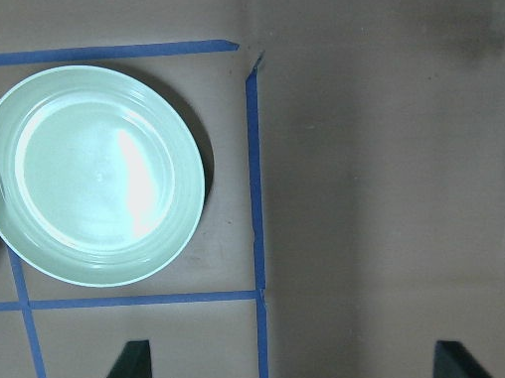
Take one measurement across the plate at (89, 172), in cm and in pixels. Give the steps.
Actual size ≈ 19.7 cm
Opposite edges: (90, 66), (90, 285)
Size in pixels = 285 - 66 = 219 px
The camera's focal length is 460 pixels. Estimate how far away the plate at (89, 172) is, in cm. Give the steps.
Depth = focal length * actual size / size in pixels = 460 * 19.7 / 219 = 41.4 cm
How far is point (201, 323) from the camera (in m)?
0.467
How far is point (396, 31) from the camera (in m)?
0.386
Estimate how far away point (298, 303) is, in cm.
46.1
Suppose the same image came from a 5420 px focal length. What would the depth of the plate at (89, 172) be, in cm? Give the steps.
Depth = focal length * actual size / size in pixels = 5420 * 19.7 / 219 = 487.6 cm
